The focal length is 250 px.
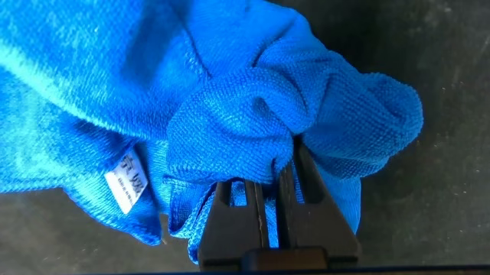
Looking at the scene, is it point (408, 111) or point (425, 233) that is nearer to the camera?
point (408, 111)

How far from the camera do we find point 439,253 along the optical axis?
17.9cm

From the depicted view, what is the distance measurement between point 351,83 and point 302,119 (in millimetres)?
21

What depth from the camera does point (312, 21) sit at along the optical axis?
0.375ft

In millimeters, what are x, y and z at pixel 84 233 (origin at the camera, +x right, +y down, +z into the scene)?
(-111, 70, 176)

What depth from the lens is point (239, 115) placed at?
0.271ft

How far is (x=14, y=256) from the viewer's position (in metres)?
0.183

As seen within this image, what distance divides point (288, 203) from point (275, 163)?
15 mm

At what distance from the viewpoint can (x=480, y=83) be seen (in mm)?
121

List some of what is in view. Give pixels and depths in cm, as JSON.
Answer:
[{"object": "bright blue cloth", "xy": [253, 107], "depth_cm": 8.3}]

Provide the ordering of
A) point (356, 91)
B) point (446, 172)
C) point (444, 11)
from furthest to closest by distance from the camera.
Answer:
point (446, 172) → point (444, 11) → point (356, 91)

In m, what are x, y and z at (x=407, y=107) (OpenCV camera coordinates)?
(0.059, -0.010, 0.087)

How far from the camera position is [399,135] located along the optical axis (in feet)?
0.280

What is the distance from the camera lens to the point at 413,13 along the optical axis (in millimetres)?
111

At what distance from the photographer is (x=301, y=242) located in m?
0.074

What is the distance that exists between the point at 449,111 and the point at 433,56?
3.2 centimetres

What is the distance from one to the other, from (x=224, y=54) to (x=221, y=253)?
69 millimetres

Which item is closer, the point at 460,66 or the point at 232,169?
the point at 232,169
